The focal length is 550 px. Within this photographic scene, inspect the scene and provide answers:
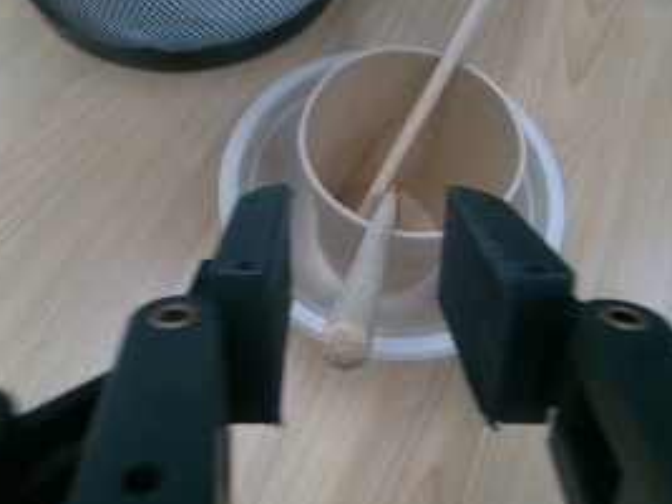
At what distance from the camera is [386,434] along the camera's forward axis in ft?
0.717

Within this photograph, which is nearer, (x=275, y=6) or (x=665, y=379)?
(x=665, y=379)

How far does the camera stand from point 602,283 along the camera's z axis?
0.247 metres

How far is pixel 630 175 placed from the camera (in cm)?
27.0

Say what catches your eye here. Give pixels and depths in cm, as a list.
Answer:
- paper cup (411, 137): 19.6 cm
- white bowl (257, 147): 22.4 cm

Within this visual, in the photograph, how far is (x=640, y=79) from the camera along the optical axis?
0.295 meters

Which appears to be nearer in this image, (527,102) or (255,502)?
(255,502)

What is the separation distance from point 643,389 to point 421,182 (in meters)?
0.182

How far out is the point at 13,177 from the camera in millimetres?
254

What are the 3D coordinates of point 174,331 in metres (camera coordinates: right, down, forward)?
(-0.022, 0.011, 0.073)

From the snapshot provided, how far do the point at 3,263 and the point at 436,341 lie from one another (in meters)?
0.189

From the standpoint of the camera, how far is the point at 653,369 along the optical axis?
0.220ft

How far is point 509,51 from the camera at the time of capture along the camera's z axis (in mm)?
299

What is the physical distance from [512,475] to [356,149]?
143 millimetres

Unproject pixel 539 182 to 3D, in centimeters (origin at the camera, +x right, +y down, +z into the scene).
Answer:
(8.0, -2.7, 21.4)

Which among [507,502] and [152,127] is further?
[152,127]

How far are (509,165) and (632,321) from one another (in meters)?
0.114

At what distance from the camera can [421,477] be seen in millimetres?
213
